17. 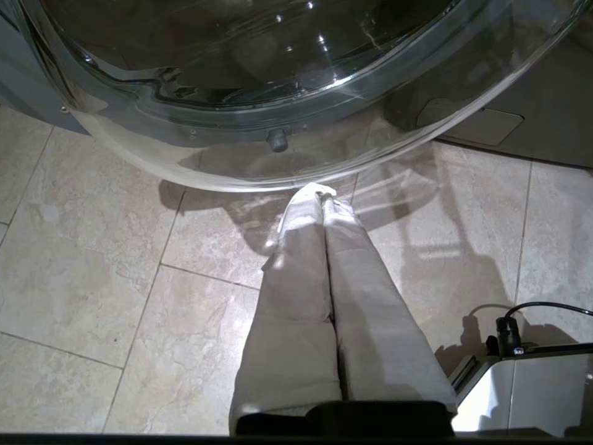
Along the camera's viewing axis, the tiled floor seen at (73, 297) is 75 centimetres out.
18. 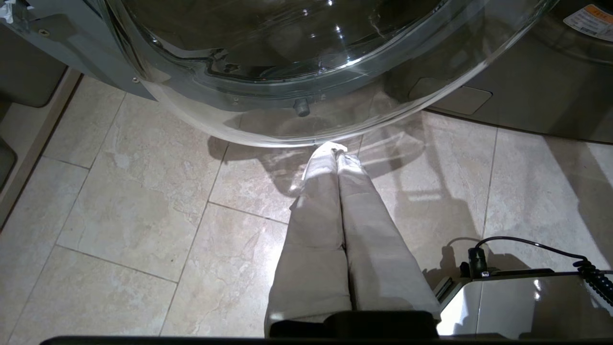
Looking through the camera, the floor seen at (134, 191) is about 78 centimetres away.
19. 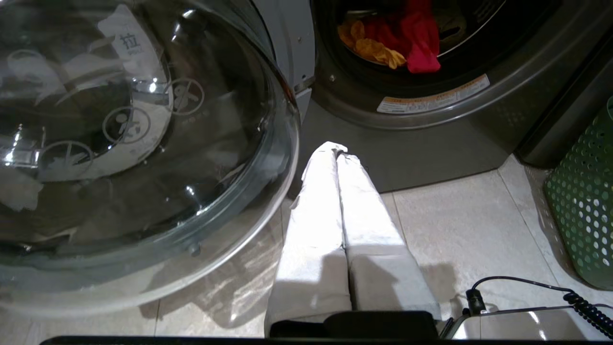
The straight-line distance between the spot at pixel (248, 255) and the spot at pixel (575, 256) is 80 centimetres.
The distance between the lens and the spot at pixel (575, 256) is 73 centimetres.
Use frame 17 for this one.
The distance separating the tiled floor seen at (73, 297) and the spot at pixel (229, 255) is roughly 31 centimetres.
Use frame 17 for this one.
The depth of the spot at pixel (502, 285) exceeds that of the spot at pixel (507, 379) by 27 centimetres.
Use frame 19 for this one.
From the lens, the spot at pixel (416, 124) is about 67 centimetres away.
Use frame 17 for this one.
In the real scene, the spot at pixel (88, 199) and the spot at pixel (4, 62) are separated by 57 centimetres, point to point.
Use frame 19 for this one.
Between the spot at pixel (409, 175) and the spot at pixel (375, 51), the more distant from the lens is the spot at pixel (409, 175).
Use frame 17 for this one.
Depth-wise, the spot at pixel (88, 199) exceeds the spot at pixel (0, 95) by 50 centimetres.
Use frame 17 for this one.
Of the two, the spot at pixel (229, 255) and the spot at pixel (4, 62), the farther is the spot at pixel (229, 255).
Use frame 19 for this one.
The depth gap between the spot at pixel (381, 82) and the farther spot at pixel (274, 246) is 20 centimetres.
